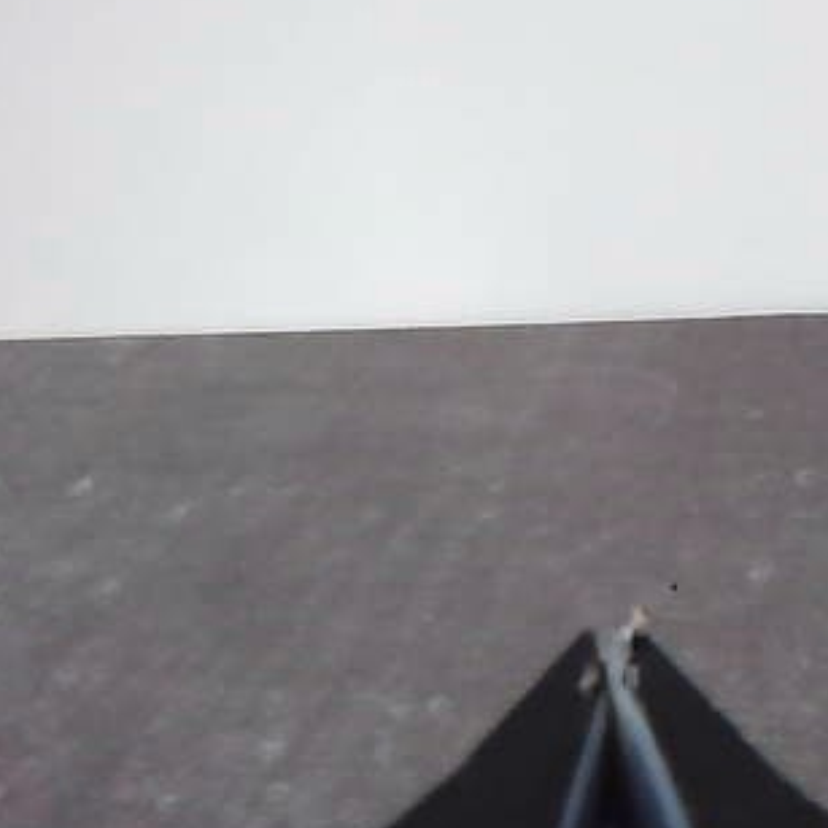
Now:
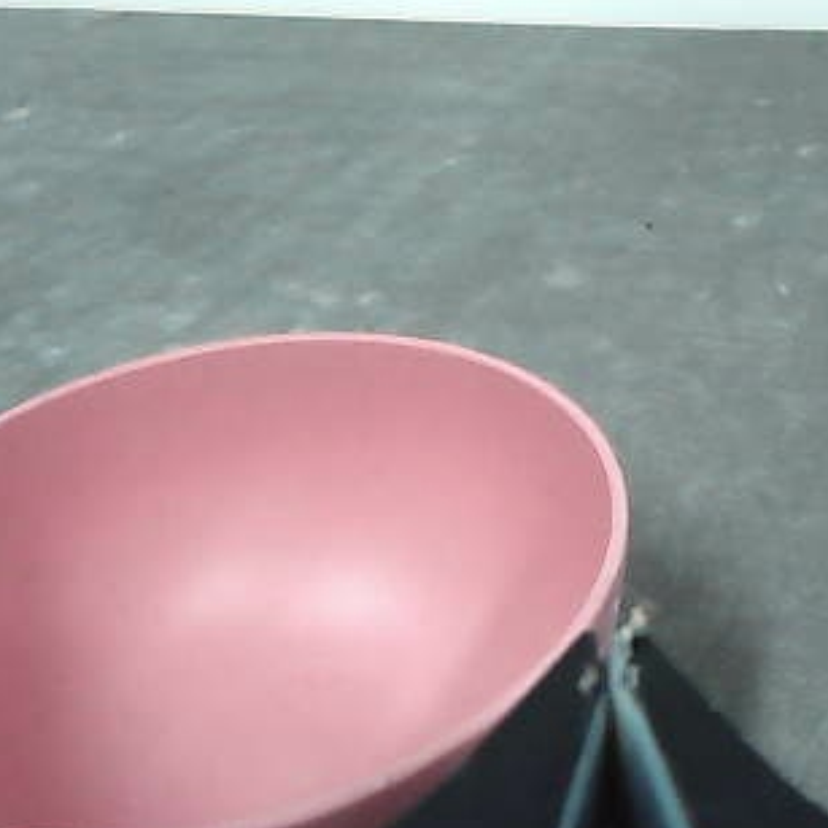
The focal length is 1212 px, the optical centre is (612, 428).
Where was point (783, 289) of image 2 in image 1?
[804, 663]
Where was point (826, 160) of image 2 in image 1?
[823, 488]
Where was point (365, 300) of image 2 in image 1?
[435, 707]
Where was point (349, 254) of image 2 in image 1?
[412, 648]
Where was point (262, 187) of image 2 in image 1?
[321, 565]
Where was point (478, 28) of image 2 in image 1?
[486, 332]
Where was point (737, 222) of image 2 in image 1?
[753, 576]
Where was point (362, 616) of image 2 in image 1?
out of view
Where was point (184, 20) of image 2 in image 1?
[214, 343]
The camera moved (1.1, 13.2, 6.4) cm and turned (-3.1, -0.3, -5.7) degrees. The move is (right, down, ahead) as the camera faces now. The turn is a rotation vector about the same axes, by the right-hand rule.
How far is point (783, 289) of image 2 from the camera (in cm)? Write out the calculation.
Same point in image 1: (804, 663)
Lens distortion: small
With the camera's turn undone = (804, 663) rotated by (3.1, 0.3, 5.7) degrees = (788, 614)
Disparity in y = 614 - 289 = 325 px
Pixels from centre = 614 - 428 = 186 px
Depth = (focal length * move down - pixels from centre * move ahead) / disparity = (1212 * 13.2 - 186 * 6.4) / 325 = (15998.4 - 1190.4) / 325 = 14808 / 325 = 45.6 cm
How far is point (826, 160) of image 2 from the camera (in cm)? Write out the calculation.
Same point in image 1: (823, 488)
Lens distortion: small
With the camera's turn undone = (823, 488) rotated by (3.1, 0.3, 5.7) degrees = (825, 443)
Disparity in y = 443 - 160 = 283 px
Pixels from centre = 443 - 428 = 15 px
Depth = (focal length * move down - pixels from centre * move ahead) / disparity = (1212 * 13.2 - 15 * 6.4) / 283 = (15998.4 - 96) / 283 = 15902.4 / 283 = 56.2 cm
